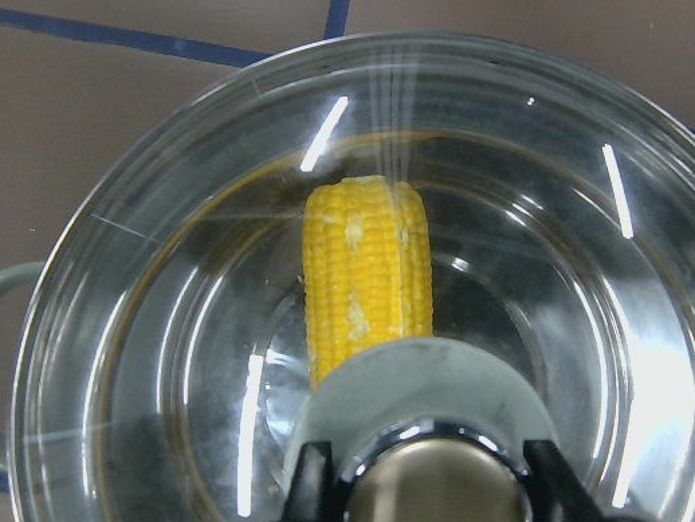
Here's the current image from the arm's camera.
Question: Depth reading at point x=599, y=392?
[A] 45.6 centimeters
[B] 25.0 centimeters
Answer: B

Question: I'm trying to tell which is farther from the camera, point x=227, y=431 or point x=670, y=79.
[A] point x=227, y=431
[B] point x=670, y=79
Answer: B

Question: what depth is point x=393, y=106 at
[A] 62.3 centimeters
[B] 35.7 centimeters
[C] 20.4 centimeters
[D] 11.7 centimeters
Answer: C

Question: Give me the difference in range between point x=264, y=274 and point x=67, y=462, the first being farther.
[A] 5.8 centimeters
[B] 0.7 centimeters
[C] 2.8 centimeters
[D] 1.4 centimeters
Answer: A

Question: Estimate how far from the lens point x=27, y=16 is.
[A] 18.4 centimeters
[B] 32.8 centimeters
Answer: B

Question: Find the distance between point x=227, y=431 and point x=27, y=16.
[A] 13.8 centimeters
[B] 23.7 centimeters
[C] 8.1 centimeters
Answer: B

